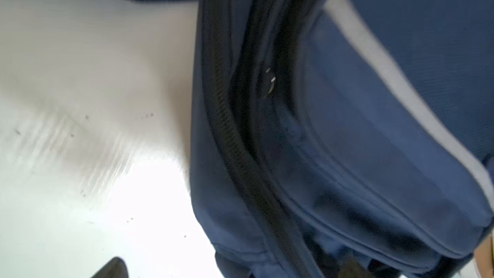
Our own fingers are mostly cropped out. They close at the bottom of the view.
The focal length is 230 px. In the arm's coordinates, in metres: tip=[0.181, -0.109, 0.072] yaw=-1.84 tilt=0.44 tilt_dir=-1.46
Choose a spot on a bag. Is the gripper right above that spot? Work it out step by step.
Bag: pixel (372, 92)
Going straight down, the gripper lands at: (189, 189)
Error right in the picture: about 0.080 m
Error up in the picture: about 0.063 m
Picture right, in the arm's axes = (cos(yaw), sin(yaw)) = (cos(-1.84), sin(-1.84)) = (-0.266, -0.964)
Picture up, in the arm's axes = (-sin(yaw), cos(yaw)) = (0.964, -0.266)
Move = error right * picture right + error up * picture up = 0.080 * (-0.266, -0.964) + 0.063 * (0.964, -0.266) = (0.039, -0.094) m
Target = tip + move = (0.181, -0.109) + (0.039, -0.094) = (0.220, -0.203) m
Distance to move = sqrt(0.039^2 + (-0.094)^2) = 0.102 m
Lined up (within 0.02 m)? 0.102 >= 0.02, so no
